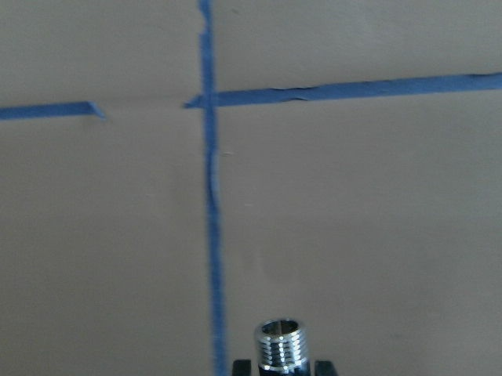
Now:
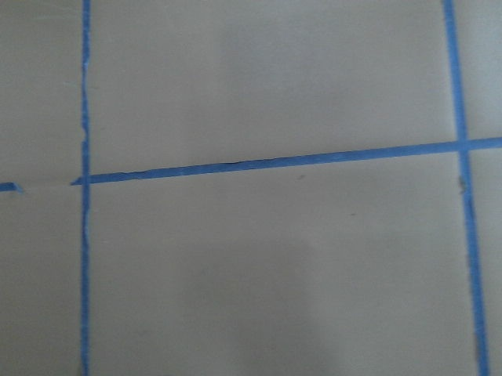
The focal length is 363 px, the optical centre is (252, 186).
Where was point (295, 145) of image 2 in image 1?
out of view
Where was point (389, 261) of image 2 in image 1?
out of view
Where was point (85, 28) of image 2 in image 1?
out of view
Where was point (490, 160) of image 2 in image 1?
out of view
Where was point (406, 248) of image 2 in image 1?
out of view
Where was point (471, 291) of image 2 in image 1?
out of view
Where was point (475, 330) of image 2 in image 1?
out of view
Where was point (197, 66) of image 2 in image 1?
out of view
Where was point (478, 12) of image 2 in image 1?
out of view
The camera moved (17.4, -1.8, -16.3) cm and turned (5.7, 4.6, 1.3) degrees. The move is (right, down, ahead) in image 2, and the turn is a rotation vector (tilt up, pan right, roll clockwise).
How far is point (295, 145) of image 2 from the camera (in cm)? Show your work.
Same point in image 1: out of view, so can't triangulate
Depth ≈ 38.3 cm
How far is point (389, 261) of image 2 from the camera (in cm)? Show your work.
Same point in image 1: out of view, so can't triangulate
Depth ≈ 36.1 cm
